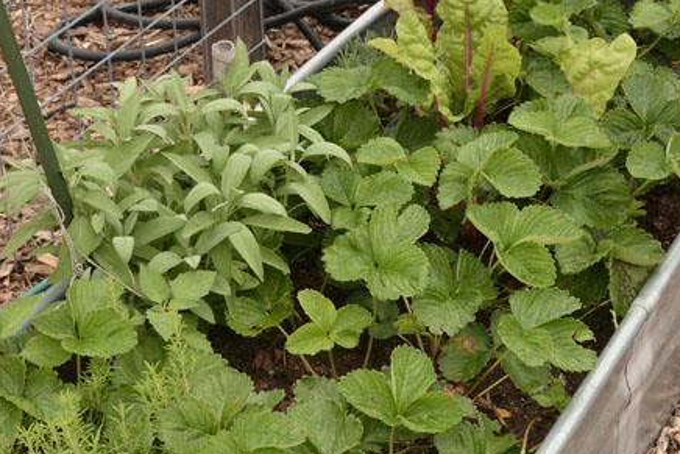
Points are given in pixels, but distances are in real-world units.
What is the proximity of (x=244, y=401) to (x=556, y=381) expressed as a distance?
1.65 ft

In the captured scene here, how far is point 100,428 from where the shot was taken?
1528 millimetres

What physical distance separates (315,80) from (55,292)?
0.62m

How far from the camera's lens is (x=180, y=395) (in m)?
1.55

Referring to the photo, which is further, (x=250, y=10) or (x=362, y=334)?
(x=250, y=10)

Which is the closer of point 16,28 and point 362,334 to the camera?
point 362,334

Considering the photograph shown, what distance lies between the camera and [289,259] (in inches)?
79.9

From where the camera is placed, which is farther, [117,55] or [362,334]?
[117,55]

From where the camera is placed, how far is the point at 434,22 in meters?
2.33

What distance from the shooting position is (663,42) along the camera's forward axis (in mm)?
2409

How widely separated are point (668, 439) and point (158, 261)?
39.0 inches

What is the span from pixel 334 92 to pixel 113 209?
51cm

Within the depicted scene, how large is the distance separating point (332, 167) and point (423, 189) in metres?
0.20

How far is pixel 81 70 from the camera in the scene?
3128mm

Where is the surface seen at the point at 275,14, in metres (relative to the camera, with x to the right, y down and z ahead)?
(-0.18, -0.58, 3.34)

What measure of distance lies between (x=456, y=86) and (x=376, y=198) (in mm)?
388

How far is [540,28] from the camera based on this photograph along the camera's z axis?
2310mm

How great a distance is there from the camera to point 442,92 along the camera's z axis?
208 centimetres

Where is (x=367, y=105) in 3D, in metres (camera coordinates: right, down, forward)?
(0.05, -0.22, 2.23)

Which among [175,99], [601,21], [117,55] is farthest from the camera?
[117,55]

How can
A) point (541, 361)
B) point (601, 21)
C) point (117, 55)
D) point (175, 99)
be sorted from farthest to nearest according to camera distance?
1. point (117, 55)
2. point (601, 21)
3. point (175, 99)
4. point (541, 361)

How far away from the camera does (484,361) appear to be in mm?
1810

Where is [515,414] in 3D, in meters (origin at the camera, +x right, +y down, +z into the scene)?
(0.26, 0.28, 1.84)
